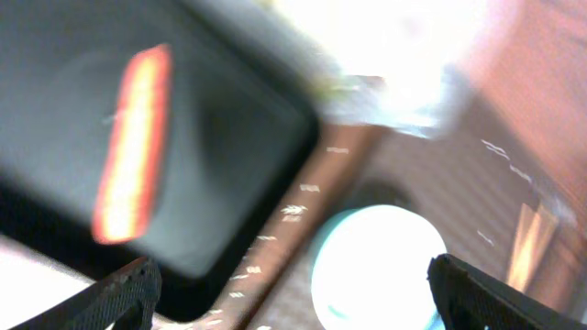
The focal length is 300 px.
[request] please estimate depth for the surface at (263, 42)
[reply] It's 0.24 metres away.
[request] What's the difference between how far the surface at (468, 215) is and how far the surface at (297, 56) is from the camera?
[reply] Roughly 0.08 metres farther from the camera.
[request] Estimate, in the real 3D scene, the distance from the surface at (360, 118) to the surface at (320, 210).
[reply] About 0.09 metres, straight-line.
[request] Estimate how far from the lens the surface at (320, 210) is.
[reply] Depth: 0.27 metres.
[request] Judging from the image, how far is the surface at (72, 146) from the surface at (297, 56)?
[reply] Around 0.18 metres.
[request] Tell which is farther away: the surface at (360, 118) or the surface at (60, 206).
[reply] the surface at (360, 118)
[request] Range to the surface at (72, 146)?
[reply] It's about 0.20 metres away.
[request] how far between the surface at (60, 206) and the surface at (468, 215)
[reply] Around 0.38 metres.
